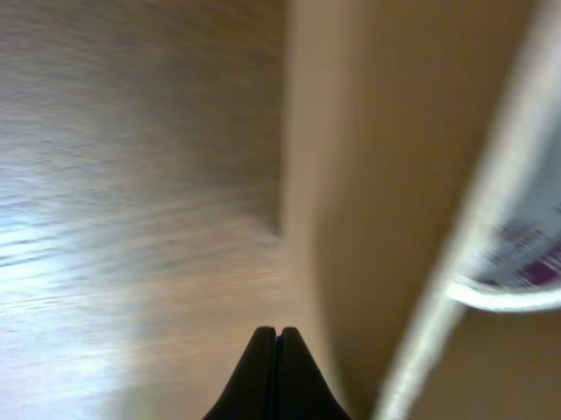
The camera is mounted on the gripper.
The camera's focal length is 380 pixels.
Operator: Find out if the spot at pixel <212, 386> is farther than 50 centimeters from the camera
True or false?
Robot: False
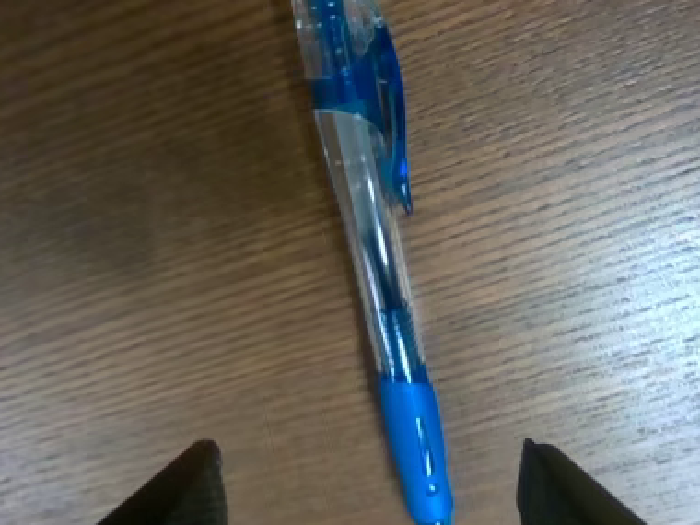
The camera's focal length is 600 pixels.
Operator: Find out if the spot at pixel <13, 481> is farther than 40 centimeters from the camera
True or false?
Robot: False
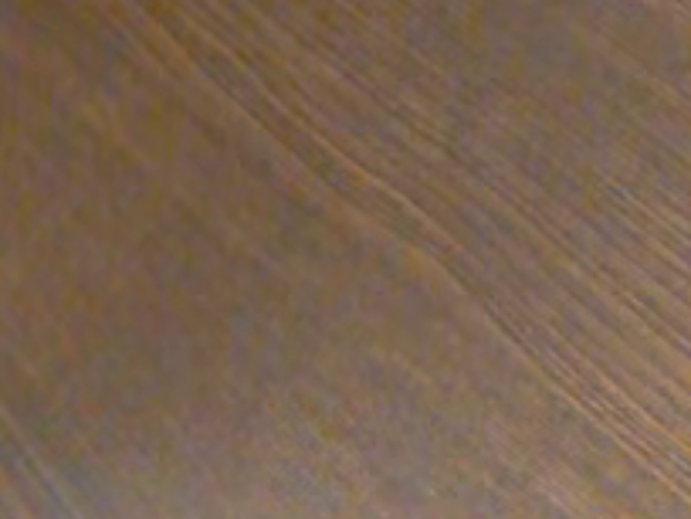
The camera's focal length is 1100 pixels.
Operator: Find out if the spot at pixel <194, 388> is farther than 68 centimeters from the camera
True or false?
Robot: False
